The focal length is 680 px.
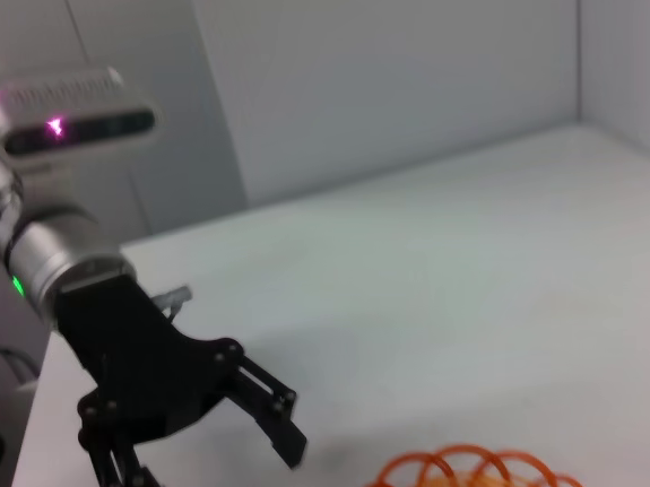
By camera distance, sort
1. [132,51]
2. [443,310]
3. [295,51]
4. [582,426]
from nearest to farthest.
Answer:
[582,426] → [443,310] → [295,51] → [132,51]

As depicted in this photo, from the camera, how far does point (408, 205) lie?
69.6 centimetres

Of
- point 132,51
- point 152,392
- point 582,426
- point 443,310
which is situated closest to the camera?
point 152,392

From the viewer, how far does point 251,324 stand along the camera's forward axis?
0.564 m

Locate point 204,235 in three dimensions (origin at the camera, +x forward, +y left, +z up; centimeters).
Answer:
(73.3, 12.9, 0.8)

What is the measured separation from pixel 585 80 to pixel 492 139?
117mm

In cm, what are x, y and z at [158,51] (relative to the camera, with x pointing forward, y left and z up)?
(94.7, 22.5, 26.1)

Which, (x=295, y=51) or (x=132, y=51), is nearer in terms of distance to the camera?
(x=295, y=51)

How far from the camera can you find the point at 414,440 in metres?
0.415

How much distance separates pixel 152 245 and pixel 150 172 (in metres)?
0.323

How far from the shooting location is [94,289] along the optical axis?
37.3 centimetres

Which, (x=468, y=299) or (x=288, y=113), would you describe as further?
(x=288, y=113)

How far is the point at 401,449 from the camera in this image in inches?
16.15

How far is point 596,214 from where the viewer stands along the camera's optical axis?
60.0cm

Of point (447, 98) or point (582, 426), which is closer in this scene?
point (582, 426)

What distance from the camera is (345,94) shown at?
2.462ft

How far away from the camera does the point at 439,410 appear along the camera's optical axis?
43.2 centimetres

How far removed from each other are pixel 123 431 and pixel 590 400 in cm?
27.0

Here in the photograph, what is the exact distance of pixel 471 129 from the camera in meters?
0.790

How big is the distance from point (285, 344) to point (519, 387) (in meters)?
0.182

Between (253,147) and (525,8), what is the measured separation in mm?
327

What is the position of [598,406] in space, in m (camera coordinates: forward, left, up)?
(0.406, -0.163, -0.097)

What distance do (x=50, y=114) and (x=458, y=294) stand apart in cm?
32.3
